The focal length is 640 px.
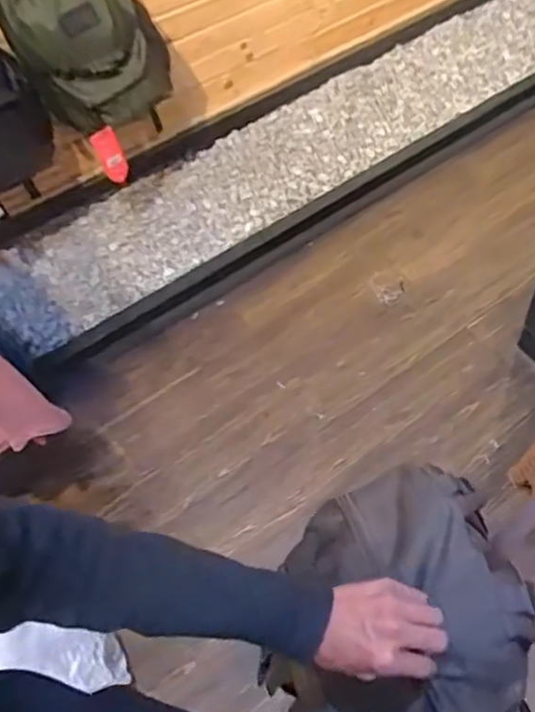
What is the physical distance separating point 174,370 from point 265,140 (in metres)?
0.761

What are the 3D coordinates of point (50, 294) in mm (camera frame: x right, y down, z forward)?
(-531, -139, 1897)

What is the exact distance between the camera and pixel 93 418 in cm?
179.4

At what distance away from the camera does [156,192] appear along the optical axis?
2048 millimetres

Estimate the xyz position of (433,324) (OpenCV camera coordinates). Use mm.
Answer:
(474, -79, 1714)

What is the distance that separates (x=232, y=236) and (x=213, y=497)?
2.481ft

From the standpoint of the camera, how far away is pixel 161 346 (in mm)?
1843

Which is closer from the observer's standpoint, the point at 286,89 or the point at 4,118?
the point at 4,118

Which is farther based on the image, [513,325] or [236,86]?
[236,86]

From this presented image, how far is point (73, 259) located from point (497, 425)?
50.22 inches

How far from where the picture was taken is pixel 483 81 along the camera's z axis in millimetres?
2067

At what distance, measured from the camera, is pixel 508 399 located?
4.991 feet

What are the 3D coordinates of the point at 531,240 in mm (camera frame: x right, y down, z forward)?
(783, -330, 1778)

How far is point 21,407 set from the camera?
1.189 meters

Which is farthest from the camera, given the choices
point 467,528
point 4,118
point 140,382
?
point 140,382

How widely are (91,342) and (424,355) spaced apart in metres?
0.848

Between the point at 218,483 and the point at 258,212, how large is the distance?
797 millimetres

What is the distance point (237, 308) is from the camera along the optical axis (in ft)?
5.938

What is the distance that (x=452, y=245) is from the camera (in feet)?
6.186

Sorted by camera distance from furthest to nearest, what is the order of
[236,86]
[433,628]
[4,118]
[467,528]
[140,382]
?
1. [236,86]
2. [140,382]
3. [4,118]
4. [467,528]
5. [433,628]

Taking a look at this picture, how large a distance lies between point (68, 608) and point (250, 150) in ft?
5.868

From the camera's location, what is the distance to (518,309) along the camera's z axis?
5.300 ft

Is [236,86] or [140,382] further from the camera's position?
[236,86]
